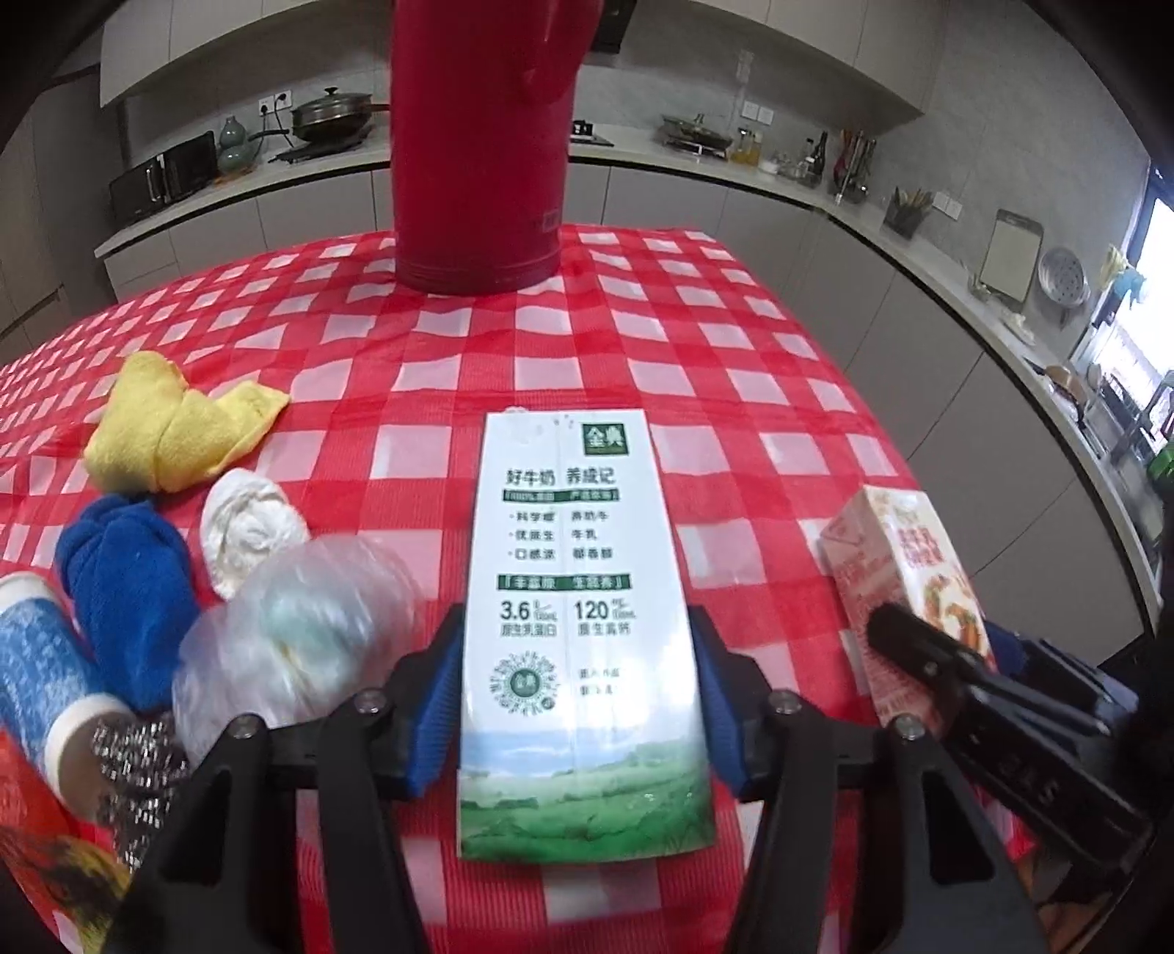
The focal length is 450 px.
If this photo were turned upside down, would the tall red thermos show up to the right or left of the crumpled white tissue?
Options: left | right
left

If a tracker's offset is estimated x minus true x (rightward positive), and it put the estimate on the tall red thermos when the truth was the crumpled white tissue, is the offset positive or negative?
Options: positive | negative
positive

Does the tall red thermos fall short of being as far from the camera as the crumpled white tissue?
Options: no | yes
no

Suppose the tall red thermos were placed in the crumpled white tissue's spot. Would it appear larger in the camera image than it does now?
Options: yes | no
yes

